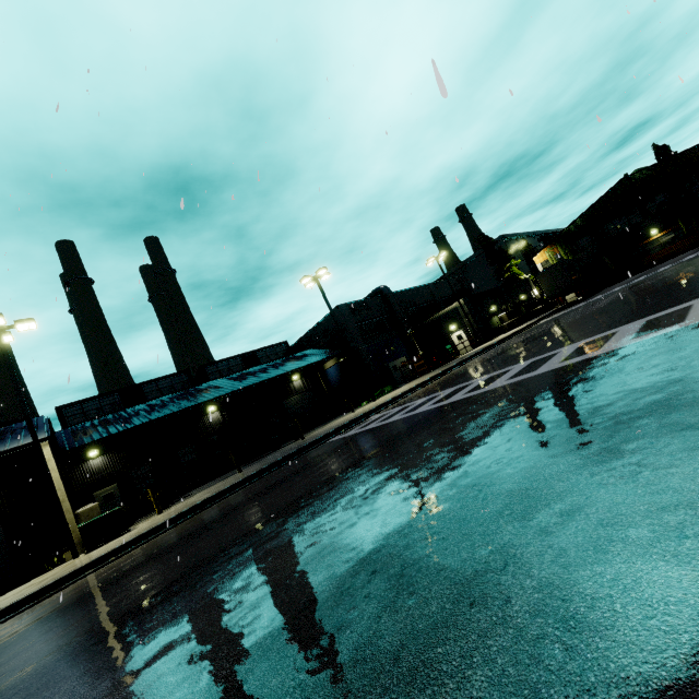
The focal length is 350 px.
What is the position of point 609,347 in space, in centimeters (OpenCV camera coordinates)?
(523, -3, 702)

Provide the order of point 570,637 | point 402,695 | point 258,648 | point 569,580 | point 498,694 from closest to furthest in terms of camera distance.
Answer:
1. point 498,694
2. point 570,637
3. point 402,695
4. point 569,580
5. point 258,648

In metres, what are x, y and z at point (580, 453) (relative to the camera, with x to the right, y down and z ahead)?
(2.10, 0.95, 3.18)

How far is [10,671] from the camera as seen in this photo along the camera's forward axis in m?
4.70

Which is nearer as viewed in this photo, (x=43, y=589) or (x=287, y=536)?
(x=287, y=536)

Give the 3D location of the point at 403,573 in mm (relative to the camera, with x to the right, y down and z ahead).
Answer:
(405, 1682, 2619)

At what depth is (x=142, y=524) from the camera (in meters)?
14.2

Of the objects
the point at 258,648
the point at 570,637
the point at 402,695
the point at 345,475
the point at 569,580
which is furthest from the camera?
the point at 345,475

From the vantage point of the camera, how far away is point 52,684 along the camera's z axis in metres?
3.63

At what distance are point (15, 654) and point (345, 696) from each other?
684 cm

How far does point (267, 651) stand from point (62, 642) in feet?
15.0

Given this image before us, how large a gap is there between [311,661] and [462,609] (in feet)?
3.26

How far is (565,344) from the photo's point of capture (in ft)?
34.1

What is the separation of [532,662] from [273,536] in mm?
4287

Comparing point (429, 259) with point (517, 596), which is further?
point (429, 259)

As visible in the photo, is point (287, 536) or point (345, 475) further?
point (345, 475)

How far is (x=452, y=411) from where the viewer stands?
828 centimetres

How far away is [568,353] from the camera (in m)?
8.65

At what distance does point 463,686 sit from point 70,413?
36844 millimetres

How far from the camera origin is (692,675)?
3.95ft

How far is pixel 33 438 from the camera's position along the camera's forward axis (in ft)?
44.9

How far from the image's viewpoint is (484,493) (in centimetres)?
331

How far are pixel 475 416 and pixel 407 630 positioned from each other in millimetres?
5020
